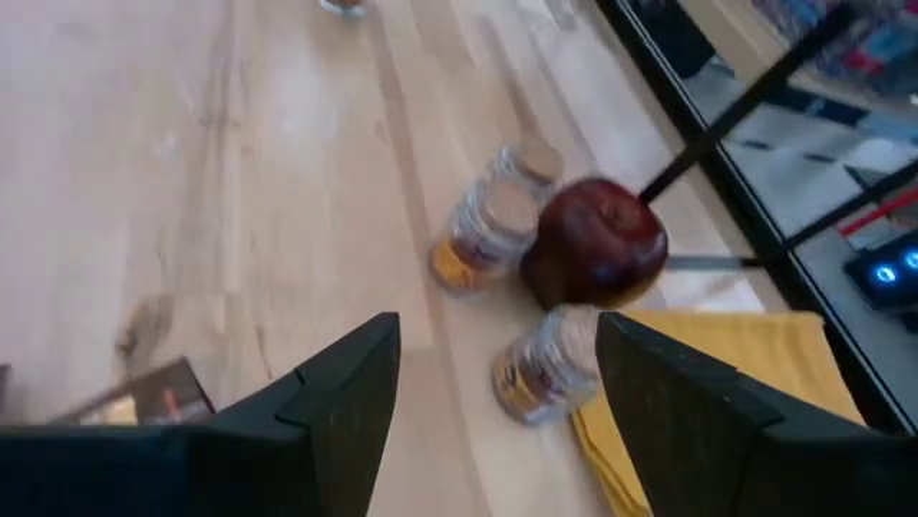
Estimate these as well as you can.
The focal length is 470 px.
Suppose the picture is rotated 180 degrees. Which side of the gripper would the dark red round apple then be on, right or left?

Left.

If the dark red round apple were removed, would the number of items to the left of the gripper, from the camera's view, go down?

No.

